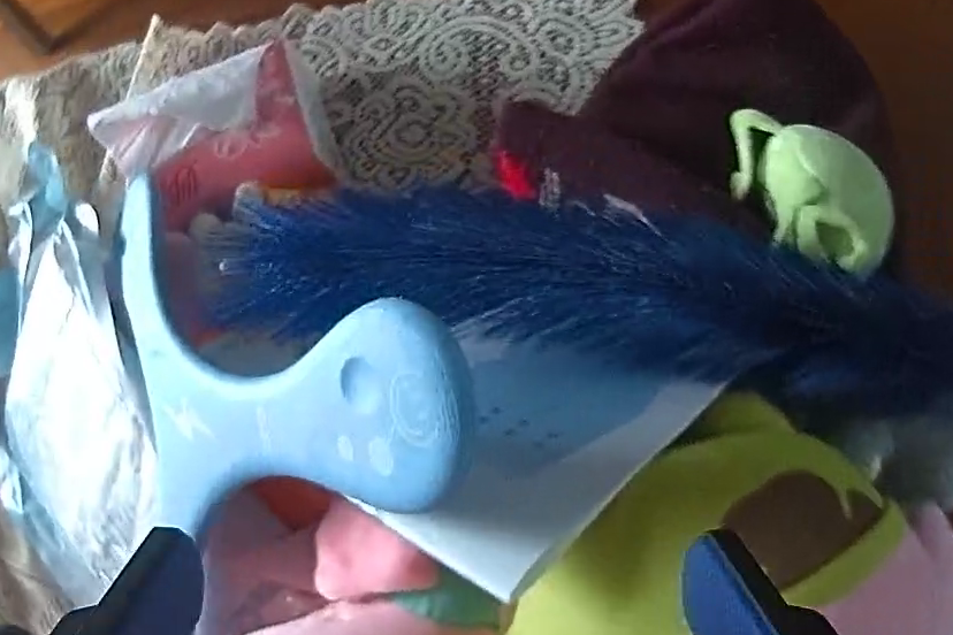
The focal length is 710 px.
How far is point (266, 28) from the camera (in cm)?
41.7
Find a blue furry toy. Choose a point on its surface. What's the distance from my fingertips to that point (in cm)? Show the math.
Where the fingertips would meet: at (451, 539), depth ≈ 12.9 cm
Blue furry toy: at (685, 297), depth ≈ 22.8 cm
Ahead = object depth - fingertip depth = 22.8 - 12.9 = 9.9 cm
Right of the fingertips ≈ 7.9 cm
Down from the fingertips ≈ -5.2 cm
Total distance = √(ahead² + right² + down²) = √(9.9² + 7.9² + (-5.2)²) = 13.7 cm
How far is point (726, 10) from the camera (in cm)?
26.1
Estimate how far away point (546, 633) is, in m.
0.182
